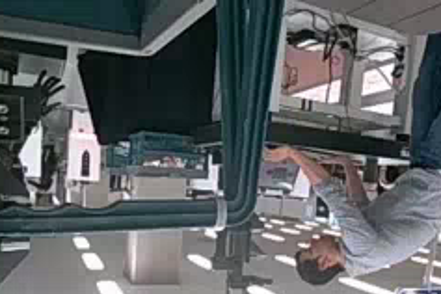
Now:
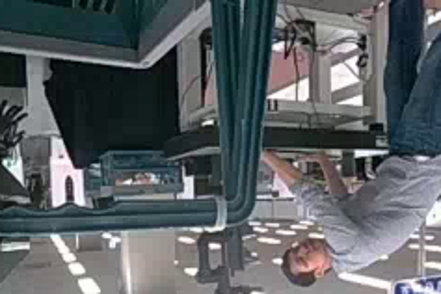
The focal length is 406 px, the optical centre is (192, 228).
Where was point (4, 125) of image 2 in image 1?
[41, 95]
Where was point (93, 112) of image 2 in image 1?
[128, 92]
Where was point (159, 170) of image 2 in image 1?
[186, 155]
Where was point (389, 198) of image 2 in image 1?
[409, 207]
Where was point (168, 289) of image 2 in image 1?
[172, 273]
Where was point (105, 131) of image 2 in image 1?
[137, 111]
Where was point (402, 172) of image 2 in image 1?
[424, 183]
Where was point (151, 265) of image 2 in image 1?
[158, 248]
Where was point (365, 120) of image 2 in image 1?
[393, 129]
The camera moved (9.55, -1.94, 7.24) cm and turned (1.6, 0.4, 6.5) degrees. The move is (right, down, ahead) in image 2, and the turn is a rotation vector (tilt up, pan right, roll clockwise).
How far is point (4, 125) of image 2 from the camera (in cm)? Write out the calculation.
In image 1: (41, 95)
Lens distortion: small
Corrected for the turn = (41, 95) rotated by (-1.6, -0.4, -6.5) degrees = (26, 125)
Disparity in x = 26 − 4 = 22 px
Pixels from centre = 26 − 192 = -166 px
Depth = (focal length × move right − pixels from centre × move ahead) / disparity = (406 × 9.55 − (-166) × 7.24) / 22 = (3877.3 − (-1201.84)) / 22 = 5079.14 / 22 = 230.9 cm
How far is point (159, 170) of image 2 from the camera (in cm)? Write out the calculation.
In image 1: (186, 155)
Lens distortion: small
Corrected for the turn = (186, 155) rotated by (-1.6, -0.4, -6.5) degrees = (176, 168)
Disparity in x = 176 − 159 = 17 px
Pixels from centre = 176 − 192 = -16 px
Depth = (focal length × move right − pixels from centre × move ahead) / disparity = (406 × 9.55 − (-16) × 7.24) / 17 = (3877.3 − (-115.84)) / 17 = 3993.14 / 17 = 234.9 cm
